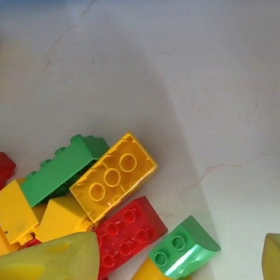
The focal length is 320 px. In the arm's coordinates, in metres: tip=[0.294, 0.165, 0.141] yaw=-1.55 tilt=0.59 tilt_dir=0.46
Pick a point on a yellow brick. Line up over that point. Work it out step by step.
Yellow brick: at (113, 177)
Where the gripper would land: (231, 195)
Offset right in the picture ≈ -0.081 m
Offset up in the picture ≈ 0.012 m
Picture right, in the arm's axes = (cos(yaw), sin(yaw)) = (cos(-1.55), sin(-1.55)) = (0.021, -1.000)
Picture up, in the arm's axes = (-sin(yaw), cos(yaw)) = (1.000, 0.021)
Move = offset right × picture right + offset up × picture up = -0.081 × (0.021, -1.000) + 0.012 × (1.000, 0.021) = (0.010, 0.081) m
Target = tip + move = (0.294, 0.165) + (0.010, 0.081) = (0.304, 0.246) m
Length of the move = √(0.010² + 0.081²) = 0.082 m
Already lined up (within 0.02 m)? 0.082 ≥ 0.02, so no
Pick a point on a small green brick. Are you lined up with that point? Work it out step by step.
Small green brick: at (182, 249)
Where the gripper would land: (231, 195)
Offset right in the picture ≈ -0.028 m
Offset up in the picture ≈ -0.031 m
Picture right, in the arm's axes = (cos(yaw), sin(yaw)) = (cos(-1.55), sin(-1.55)) = (0.021, -1.000)
Picture up, in the arm's axes = (-sin(yaw), cos(yaw)) = (1.000, 0.021)
Move = offset right × picture right + offset up × picture up = -0.028 × (0.021, -1.000) + (-0.031) × (1.000, 0.021) = (-0.032, 0.027) m
Target = tip + move = (0.294, 0.165) + (-0.032, 0.027) = (0.262, 0.192) m
Length of the move = √((-0.032)² + 0.027²) = 0.042 m
Lined up (within 0.02 m)? 0.042 ≥ 0.02, so no
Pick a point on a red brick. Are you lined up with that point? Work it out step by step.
Red brick: at (125, 234)
Where the gripper would land: (231, 195)
Offset right in the picture ≈ -0.072 m
Offset up in the picture ≈ -0.029 m
Picture right, in the arm's axes = (cos(yaw), sin(yaw)) = (cos(-1.55), sin(-1.55)) = (0.021, -1.000)
Picture up, in the arm's axes = (-sin(yaw), cos(yaw)) = (1.000, 0.021)
Move = offset right × picture right + offset up × picture up = -0.072 × (0.021, -1.000) + (-0.029) × (1.000, 0.021) = (-0.031, 0.071) m
Target = tip + move = (0.294, 0.165) + (-0.031, 0.071) = (0.263, 0.236) m
Length of the move = √((-0.031)² + 0.071²) = 0.077 m
Lined up (within 0.02 m)? 0.077 ≥ 0.02, so no
